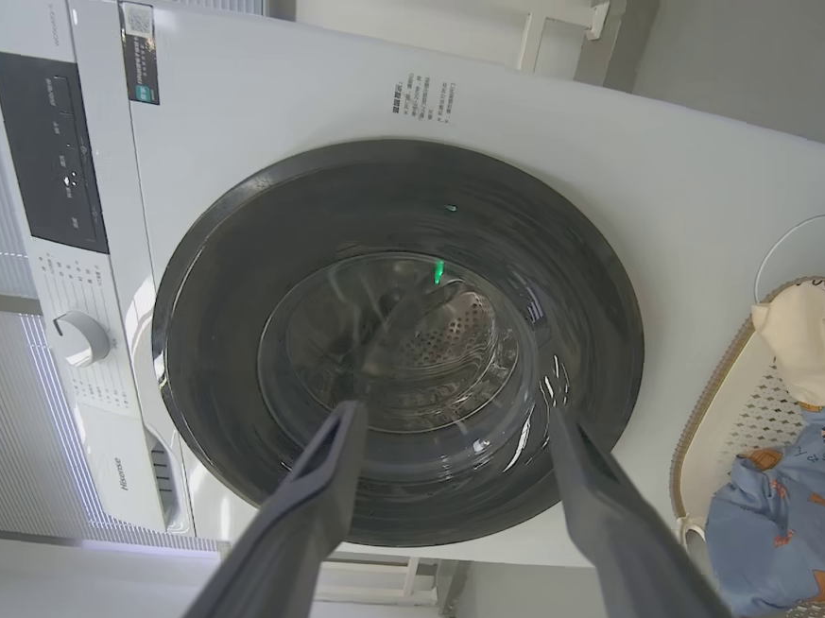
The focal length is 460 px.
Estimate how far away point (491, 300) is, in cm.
46.9
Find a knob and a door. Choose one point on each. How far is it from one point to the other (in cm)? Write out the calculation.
Knob: at (81, 338), depth: about 43.6 cm
Door: at (237, 284), depth: about 39.0 cm
Offset in the image plane: about 17.9 cm
Depth offset = 43.6 - 39.0 = 4.6 cm
Distance = sqrt(offset in the image plane^2 + depth offset^2) = sqrt(17.9^2 + 4.6^2) = 18.5 cm
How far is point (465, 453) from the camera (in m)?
0.55
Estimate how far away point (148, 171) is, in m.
0.36
